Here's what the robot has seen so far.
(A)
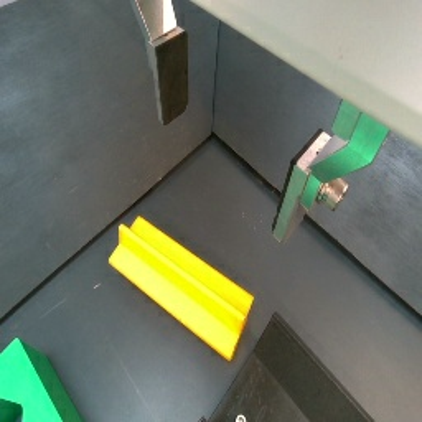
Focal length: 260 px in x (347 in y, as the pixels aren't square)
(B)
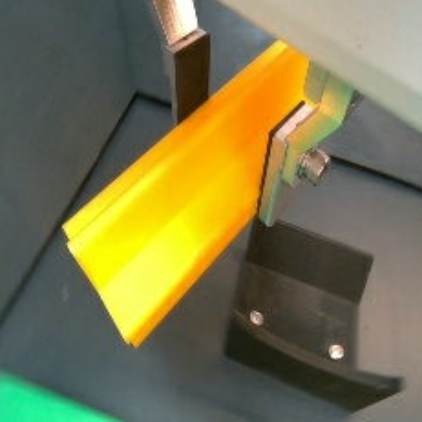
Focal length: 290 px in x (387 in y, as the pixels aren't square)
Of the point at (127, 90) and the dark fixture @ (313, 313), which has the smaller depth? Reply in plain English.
The dark fixture @ (313, 313) is the nearer one.
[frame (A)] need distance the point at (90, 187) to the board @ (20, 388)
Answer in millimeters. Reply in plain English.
Around 171 mm.
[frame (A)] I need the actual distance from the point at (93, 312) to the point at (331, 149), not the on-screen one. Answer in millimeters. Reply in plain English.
Looks like 278 mm.
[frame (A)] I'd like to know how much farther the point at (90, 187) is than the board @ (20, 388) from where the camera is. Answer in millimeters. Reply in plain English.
The point at (90, 187) sits 109 mm further back.
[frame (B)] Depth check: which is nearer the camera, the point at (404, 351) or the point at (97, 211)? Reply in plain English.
Closer: the point at (97, 211)
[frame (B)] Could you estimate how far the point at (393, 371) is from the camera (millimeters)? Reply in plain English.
Depth: 264 mm.
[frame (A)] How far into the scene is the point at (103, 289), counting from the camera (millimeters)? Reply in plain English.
301 mm, roughly.
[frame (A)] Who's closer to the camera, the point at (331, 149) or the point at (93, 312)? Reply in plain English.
the point at (331, 149)
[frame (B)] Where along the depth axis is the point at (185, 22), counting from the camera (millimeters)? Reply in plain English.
The point at (185, 22) sits about 142 mm away.
